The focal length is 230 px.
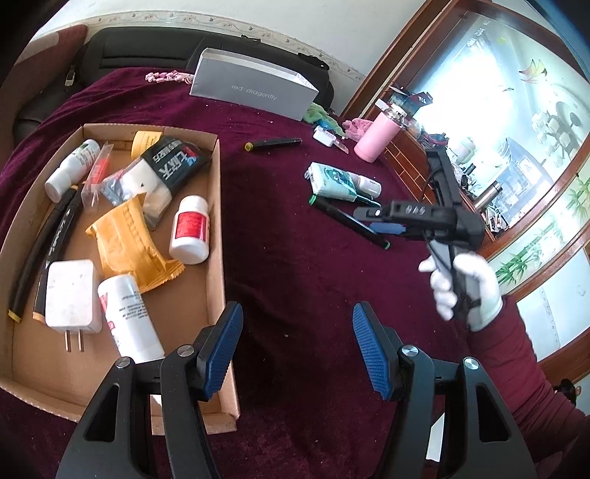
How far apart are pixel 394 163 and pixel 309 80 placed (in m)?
0.819

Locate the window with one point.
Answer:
[490, 122]

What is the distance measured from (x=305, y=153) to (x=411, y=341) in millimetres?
368

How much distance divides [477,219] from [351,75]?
1876 millimetres

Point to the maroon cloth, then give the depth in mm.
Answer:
(295,258), 246 mm

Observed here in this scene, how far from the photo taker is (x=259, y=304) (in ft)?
0.639

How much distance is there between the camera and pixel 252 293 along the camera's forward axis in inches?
7.77

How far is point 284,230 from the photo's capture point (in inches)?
10.31

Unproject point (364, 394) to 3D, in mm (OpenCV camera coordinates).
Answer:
(68, 145, 183)

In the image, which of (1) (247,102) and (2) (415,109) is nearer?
(1) (247,102)

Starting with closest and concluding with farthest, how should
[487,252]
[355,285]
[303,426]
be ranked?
[303,426], [355,285], [487,252]

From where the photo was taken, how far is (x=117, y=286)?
10.5 centimetres

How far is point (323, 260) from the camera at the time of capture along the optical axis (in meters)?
0.264

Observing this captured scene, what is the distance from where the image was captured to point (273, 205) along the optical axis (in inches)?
10.97

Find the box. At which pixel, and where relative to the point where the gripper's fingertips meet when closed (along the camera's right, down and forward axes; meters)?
(218, 220), offset (-0.065, -0.058, 0.049)

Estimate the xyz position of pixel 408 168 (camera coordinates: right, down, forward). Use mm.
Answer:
(598, -430, 1057)

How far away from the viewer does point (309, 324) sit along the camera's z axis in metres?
0.206

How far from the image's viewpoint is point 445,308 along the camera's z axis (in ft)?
0.733

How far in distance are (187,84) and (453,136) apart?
1.313 m

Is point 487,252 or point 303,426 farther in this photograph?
point 487,252
